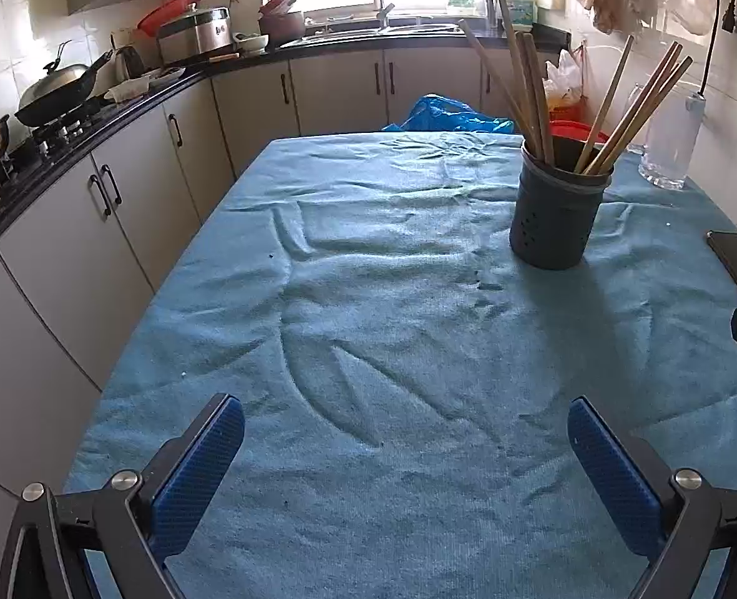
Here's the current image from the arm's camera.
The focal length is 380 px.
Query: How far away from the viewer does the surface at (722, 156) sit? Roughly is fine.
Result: about 44 centimetres
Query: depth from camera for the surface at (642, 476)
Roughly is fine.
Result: about 6 centimetres
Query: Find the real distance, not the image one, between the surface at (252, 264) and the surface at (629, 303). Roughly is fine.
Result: about 35 centimetres
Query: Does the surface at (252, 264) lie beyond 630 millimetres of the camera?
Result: no
